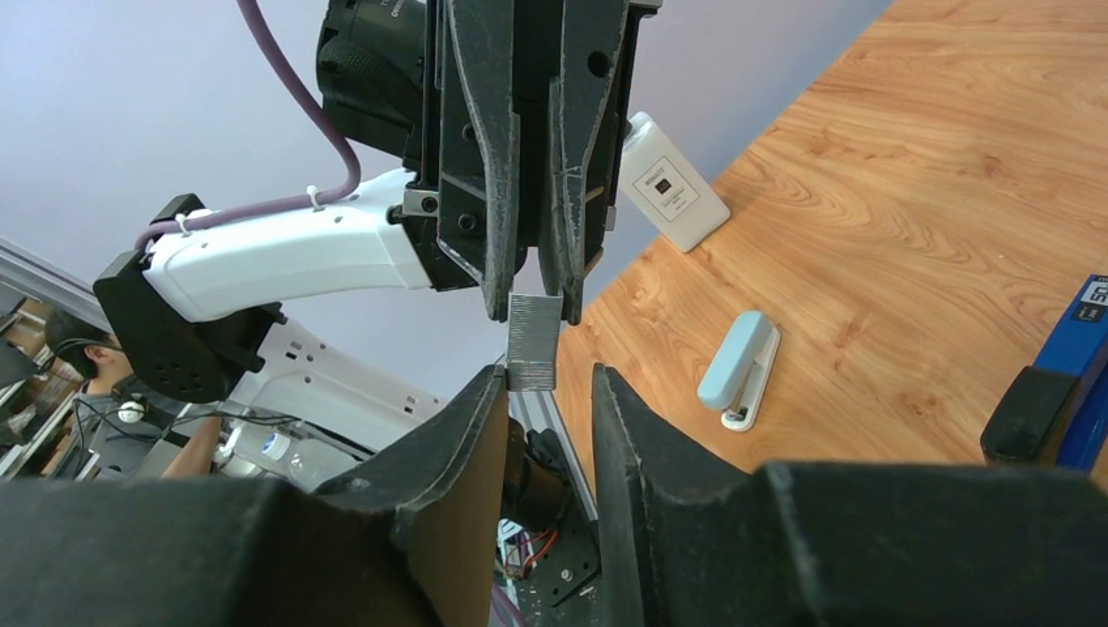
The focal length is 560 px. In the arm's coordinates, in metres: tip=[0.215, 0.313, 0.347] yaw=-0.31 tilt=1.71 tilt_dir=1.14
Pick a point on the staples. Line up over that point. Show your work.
Staples: pixel (532, 342)
Going straight down, the gripper lands: below the picture
Offset right in the picture ~ 0.013 m
Offset up in the picture ~ -0.003 m
Picture right, in the arm's axes = (cos(yaw), sin(yaw)) = (cos(-0.31), sin(-0.31)) = (0.952, -0.305)
Picture up, in the arm's axes = (-sin(yaw), cos(yaw)) = (0.305, 0.952)
Move = offset right * picture right + offset up * picture up = 0.013 * (0.952, -0.305) + (-0.003) * (0.305, 0.952) = (0.011, -0.007) m
Target = tip + move = (0.215, 0.313) + (0.011, -0.007) = (0.226, 0.306) m
Distance to move = sqrt(0.011**2 + (-0.007)**2) = 0.013 m
Lined up already (within 0.02 m)? 0.013 < 0.02, so yes
